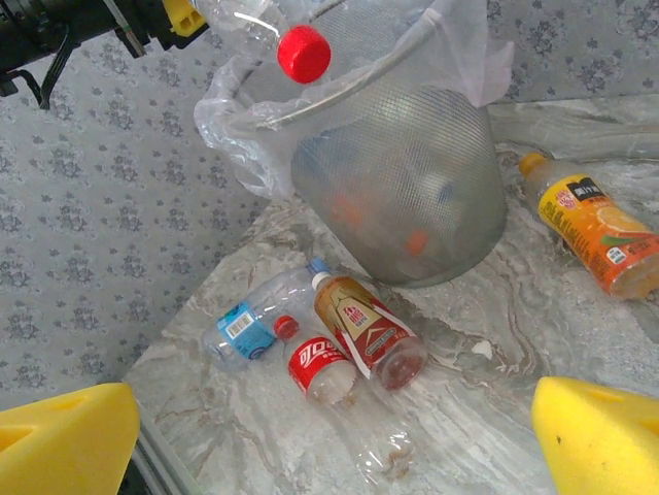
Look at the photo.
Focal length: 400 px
The vertical direction in the picture that takes the bottle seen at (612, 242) to the blue label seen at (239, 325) is down.
Since the bottle won't move, the blue label must go to the right in the image to meet it.
the blue label is the destination; in depth from the camera, the bottle goes farther
